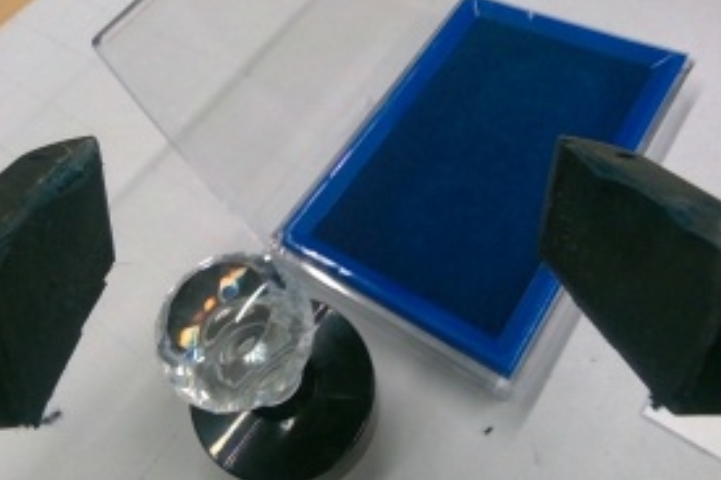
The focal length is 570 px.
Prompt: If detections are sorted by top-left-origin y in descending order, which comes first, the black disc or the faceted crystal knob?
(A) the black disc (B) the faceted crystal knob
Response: A

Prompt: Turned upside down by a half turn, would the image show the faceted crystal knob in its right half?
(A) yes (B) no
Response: A

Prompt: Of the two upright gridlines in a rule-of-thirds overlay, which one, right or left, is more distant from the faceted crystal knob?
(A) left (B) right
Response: B

